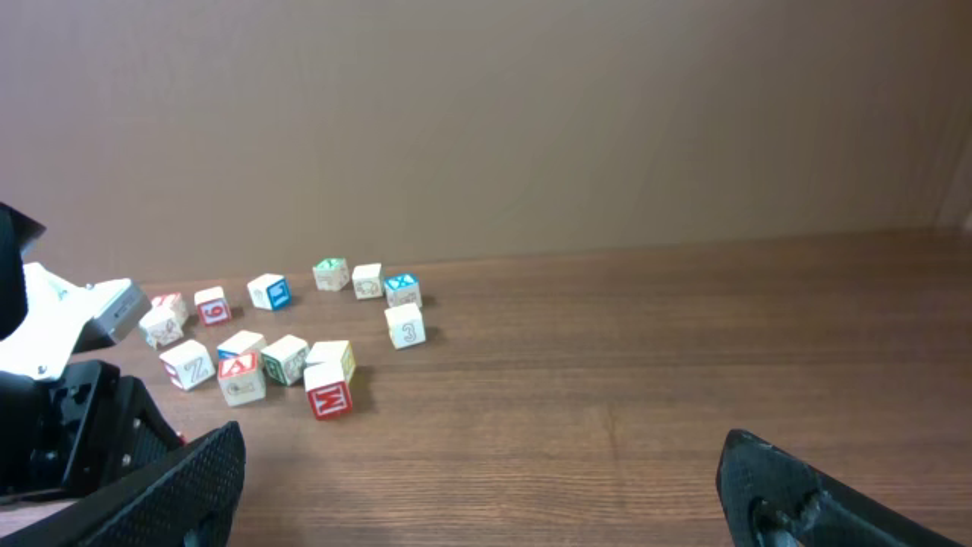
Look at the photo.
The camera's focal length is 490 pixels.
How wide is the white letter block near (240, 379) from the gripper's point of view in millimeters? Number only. 34
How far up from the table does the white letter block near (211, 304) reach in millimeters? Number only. 28
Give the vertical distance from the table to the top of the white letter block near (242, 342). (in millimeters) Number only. 29
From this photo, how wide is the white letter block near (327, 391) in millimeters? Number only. 30
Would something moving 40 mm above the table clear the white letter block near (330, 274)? Yes
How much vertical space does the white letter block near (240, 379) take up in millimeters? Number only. 30
